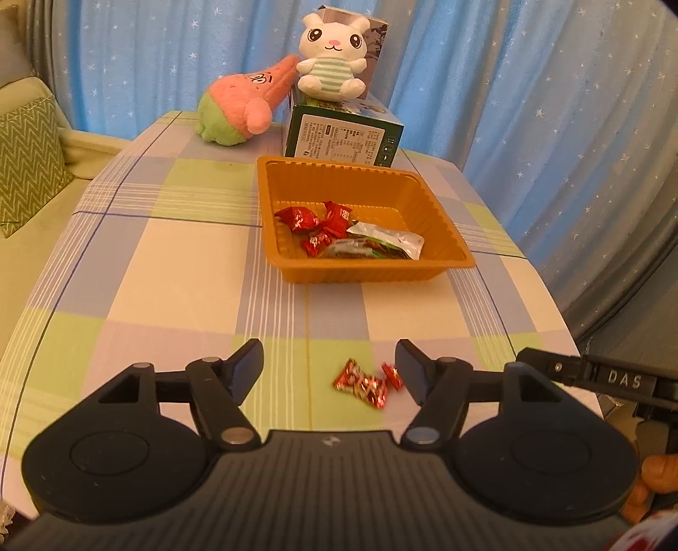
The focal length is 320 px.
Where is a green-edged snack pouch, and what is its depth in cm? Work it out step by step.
Position in the image: (406, 242)
Edges: (347, 232), (421, 248)
Span in pixels = sqrt((421 - 347)**2 + (248 - 232)**2) = 76 px
Real span ~ 11.1 cm
Depth = focal length * real span / span in pixels = 320 * 11.1 / 76 = 46.7 cm
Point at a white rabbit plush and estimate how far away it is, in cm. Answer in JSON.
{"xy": [335, 48], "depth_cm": 45.2}
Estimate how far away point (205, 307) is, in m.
0.322
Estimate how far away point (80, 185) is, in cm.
86.9
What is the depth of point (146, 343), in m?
0.271
